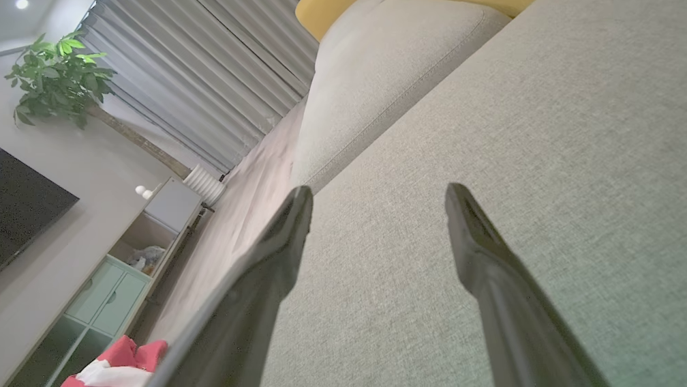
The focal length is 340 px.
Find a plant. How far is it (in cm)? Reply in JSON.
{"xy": [60, 77], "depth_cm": 254.5}
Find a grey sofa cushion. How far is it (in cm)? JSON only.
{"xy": [411, 37], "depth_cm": 74.3}
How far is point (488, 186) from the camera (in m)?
0.23
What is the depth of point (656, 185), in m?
0.16
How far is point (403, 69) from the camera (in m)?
0.65
